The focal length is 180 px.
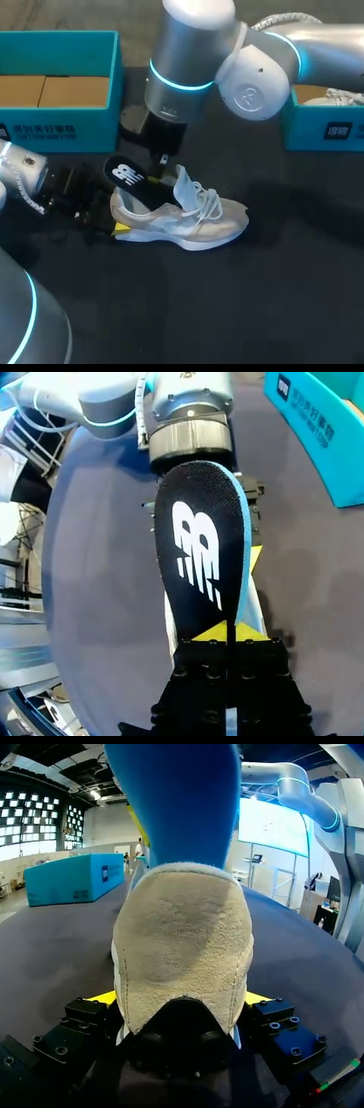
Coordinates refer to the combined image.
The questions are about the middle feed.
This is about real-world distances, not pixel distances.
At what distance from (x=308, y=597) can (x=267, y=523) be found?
11.6cm

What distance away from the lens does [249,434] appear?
27.5cm

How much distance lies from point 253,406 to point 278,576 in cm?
37.8

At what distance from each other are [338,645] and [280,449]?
33.8cm

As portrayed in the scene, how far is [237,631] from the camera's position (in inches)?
3.72

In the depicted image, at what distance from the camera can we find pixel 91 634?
286 millimetres

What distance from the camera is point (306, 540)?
208mm

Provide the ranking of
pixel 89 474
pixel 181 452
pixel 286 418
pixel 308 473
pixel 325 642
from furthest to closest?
1. pixel 89 474
2. pixel 286 418
3. pixel 308 473
4. pixel 325 642
5. pixel 181 452

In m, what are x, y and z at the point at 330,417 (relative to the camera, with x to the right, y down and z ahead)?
(0.180, -0.191, 0.132)

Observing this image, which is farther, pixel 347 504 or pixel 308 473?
pixel 308 473

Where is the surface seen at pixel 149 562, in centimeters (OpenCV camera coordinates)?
(-5.0, 1.3, 27.3)

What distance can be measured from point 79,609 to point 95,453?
1.244ft

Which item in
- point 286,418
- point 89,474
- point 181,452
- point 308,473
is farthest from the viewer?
point 89,474

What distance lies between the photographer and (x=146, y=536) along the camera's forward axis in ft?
0.934

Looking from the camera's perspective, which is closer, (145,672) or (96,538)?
(145,672)

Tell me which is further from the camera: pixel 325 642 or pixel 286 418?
pixel 286 418

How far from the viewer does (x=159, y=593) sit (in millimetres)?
258

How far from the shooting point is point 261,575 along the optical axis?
0.219 metres

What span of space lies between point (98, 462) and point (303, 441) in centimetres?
45.3

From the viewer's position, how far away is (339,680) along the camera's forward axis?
0.144 m

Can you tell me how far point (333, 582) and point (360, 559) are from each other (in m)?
0.064

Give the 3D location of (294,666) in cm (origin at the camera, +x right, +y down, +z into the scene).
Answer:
(13.8, 15.6, 17.8)

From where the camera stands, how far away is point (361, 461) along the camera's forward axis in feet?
0.371
